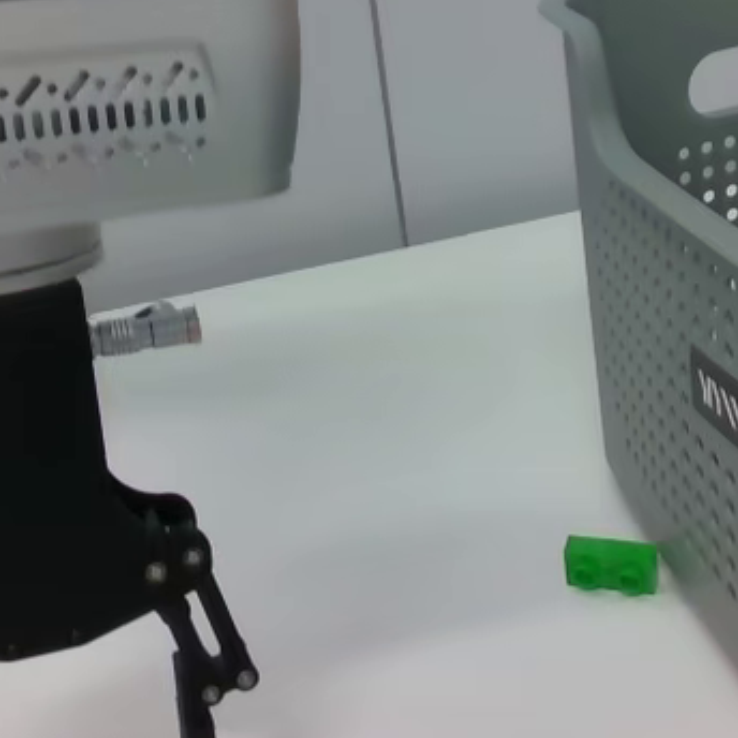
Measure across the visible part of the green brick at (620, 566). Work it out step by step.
True size ≈ 3.1 cm
Edges: (565, 560), (656, 570)
Apparent size = sqrt((656 - 565)^2 + (570 - 560)^2) = 92 px
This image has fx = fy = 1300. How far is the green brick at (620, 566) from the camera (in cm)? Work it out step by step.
Depth = focal length * true size / apparent size = 1300 * 3.1 / 92 = 43.8 cm
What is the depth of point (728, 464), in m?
0.373
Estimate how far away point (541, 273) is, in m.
0.702
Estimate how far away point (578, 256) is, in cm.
71.7
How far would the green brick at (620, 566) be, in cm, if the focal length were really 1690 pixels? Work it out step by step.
Depth = focal length * true size / apparent size = 1690 * 3.1 / 92 = 56.9 cm
